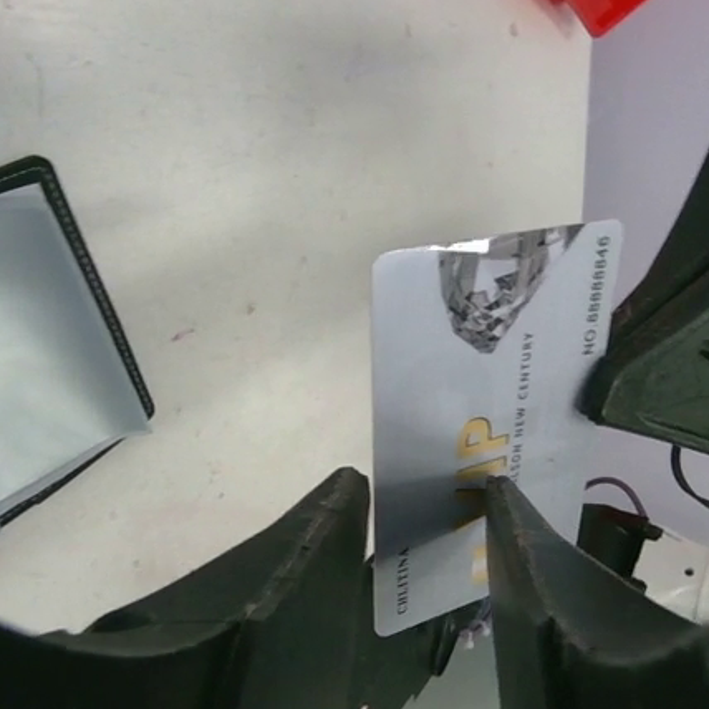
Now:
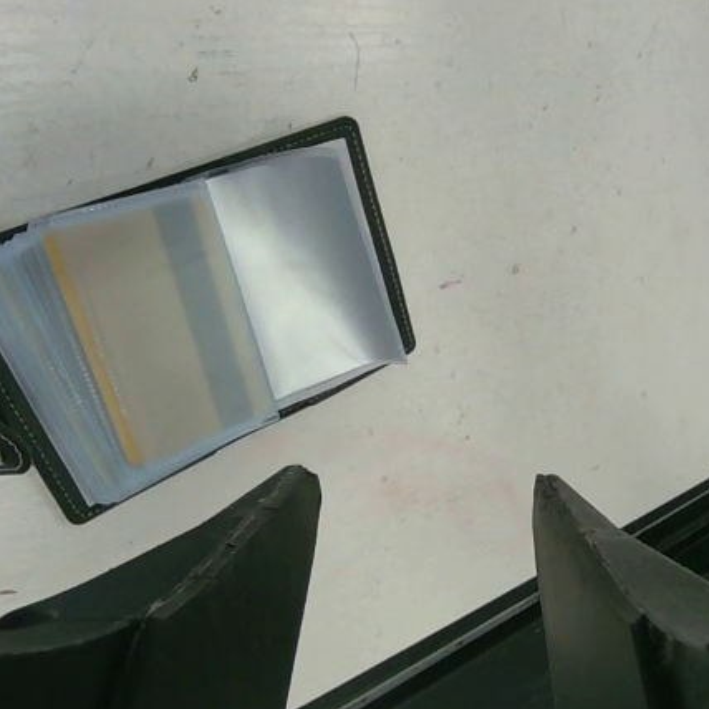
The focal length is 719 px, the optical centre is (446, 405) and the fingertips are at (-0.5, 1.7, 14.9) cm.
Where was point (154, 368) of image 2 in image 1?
out of view
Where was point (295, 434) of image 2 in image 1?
[21, 540]
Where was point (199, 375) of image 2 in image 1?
out of view
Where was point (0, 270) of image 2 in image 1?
out of view
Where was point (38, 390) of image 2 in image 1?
out of view
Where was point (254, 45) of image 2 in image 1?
out of view
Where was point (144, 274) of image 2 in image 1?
out of view
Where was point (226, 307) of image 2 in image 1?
out of view
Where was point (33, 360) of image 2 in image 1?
out of view
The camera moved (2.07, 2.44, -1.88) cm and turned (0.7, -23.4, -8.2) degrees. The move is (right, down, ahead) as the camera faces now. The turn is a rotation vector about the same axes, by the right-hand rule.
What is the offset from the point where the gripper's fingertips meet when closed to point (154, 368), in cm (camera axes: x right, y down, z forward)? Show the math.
In image 1: out of view, so can't triangulate
Depth by eye: about 25.4 cm
Right of the camera = (x - centre x) * depth / focal length = (154 - 446) * 25.4 / 719 = -10.3 cm
Down from the camera = (y - centre y) * depth / focal length = (368 - 405) * 25.4 / 719 = -1.3 cm
Offset = (right, down, depth) - fingertips = (-10.3, -1.3, 25.4) - (-0.5, 1.7, 14.9) = (-9.8, -3.0, 10.5) cm
Is that point where the fingertips would close? no
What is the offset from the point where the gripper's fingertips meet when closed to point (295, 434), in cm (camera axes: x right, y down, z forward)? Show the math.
In image 1: (21, 540)
Lens distortion: small
Corrected for the turn = (21, 540) rotated by (-0.7, 23.4, 8.2) degrees = (341, 496)
Disparity in y = 496 - 434 = 62 px
Pixels from centre = 496 - 405 = 91 px
Depth = (focal length * move down - pixels from centre * move ahead) / disparity = (719 * 2.44 - 91 * (-1.88)) / 62 = (1754.36 - (-171.08)) / 62 = 1925.44 / 62 = 31.1 cm
Right of the camera = (x - centre x) * depth / focal length = (295 - 446) * 31.1 / 719 = -6.5 cm
Down from the camera = (y - centre y) * depth / focal length = (434 - 405) * 31.1 / 719 = 1.3 cm
Offset = (right, down, depth) - fingertips = (-6.5, 1.3, 31.1) - (-0.5, 1.7, 14.9) = (-6.0, -0.4, 16.2) cm
Is that point where the fingertips would close? no
